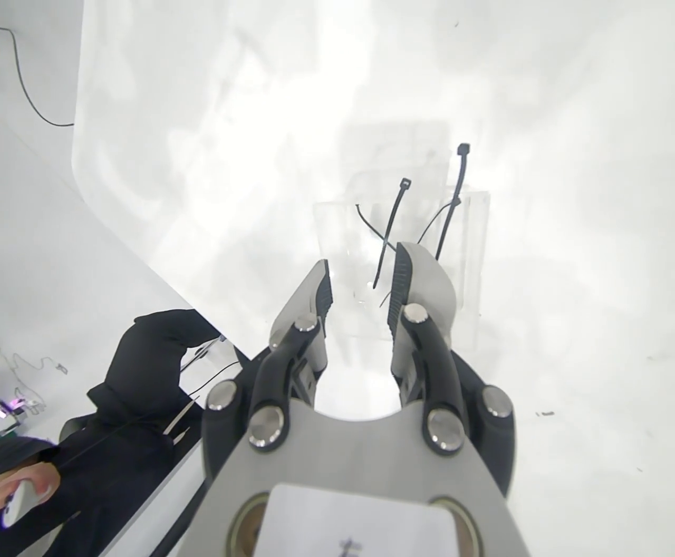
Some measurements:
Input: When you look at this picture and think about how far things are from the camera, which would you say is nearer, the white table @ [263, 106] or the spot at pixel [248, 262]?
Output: white table @ [263, 106]
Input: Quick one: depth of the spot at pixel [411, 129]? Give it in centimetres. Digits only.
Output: 14.5
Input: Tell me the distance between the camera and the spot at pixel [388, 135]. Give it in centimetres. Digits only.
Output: 15.0
